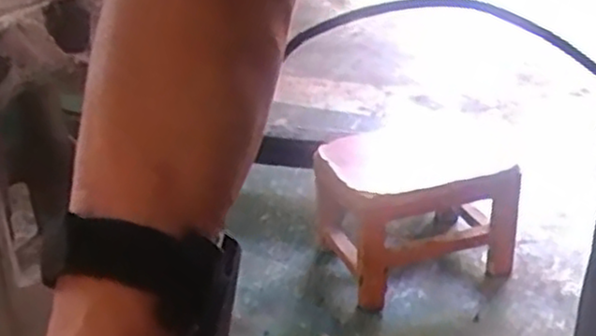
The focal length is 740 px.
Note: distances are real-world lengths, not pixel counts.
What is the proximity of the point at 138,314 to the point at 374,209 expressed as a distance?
39.35 inches

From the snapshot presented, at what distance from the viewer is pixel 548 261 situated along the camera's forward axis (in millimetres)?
1399

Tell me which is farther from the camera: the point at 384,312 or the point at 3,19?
the point at 384,312

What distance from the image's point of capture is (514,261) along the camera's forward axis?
137.8 cm

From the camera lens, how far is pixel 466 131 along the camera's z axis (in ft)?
6.60

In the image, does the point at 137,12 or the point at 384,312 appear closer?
the point at 137,12

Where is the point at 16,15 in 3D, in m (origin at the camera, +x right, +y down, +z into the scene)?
(-0.351, -0.191, 0.911)

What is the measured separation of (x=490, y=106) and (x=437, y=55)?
20.1cm

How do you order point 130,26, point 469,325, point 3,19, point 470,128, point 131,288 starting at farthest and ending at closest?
point 470,128 > point 469,325 > point 3,19 > point 130,26 > point 131,288

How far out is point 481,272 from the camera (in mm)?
1372

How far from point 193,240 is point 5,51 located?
2.327 feet

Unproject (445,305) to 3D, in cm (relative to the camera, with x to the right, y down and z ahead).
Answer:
(26.0, 24.3, 131.0)

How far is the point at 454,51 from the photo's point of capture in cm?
203.6

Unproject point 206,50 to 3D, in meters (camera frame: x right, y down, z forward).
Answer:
(-0.035, -0.046, 0.285)

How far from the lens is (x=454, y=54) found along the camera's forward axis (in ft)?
6.68

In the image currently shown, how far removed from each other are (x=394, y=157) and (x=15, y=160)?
970 millimetres

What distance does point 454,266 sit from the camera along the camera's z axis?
4.566ft

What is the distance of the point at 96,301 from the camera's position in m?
0.25

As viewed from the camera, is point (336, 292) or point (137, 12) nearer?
point (137, 12)

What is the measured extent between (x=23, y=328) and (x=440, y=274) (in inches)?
29.03

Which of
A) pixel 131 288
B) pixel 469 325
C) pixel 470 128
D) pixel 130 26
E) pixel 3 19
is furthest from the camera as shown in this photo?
pixel 470 128

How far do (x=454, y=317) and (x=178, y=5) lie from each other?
109.5 cm

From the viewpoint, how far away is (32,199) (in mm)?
1503
